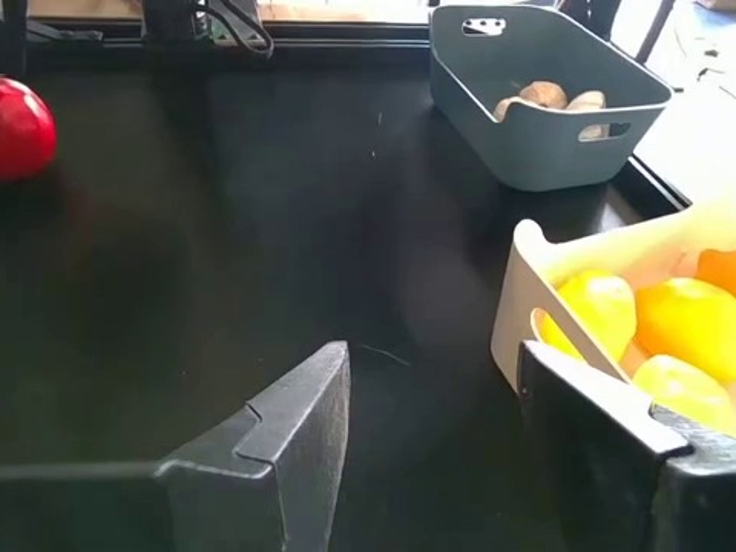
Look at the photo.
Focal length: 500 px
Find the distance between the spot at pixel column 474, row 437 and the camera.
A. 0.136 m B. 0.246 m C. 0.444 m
B.

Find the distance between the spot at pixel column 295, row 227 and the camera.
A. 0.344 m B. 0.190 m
A.

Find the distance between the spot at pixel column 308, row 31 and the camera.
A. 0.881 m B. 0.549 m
B.

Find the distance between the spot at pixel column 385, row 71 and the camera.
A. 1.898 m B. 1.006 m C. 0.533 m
C.

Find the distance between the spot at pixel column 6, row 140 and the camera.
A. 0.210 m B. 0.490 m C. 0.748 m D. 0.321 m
D.

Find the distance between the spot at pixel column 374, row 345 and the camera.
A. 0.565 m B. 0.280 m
B.

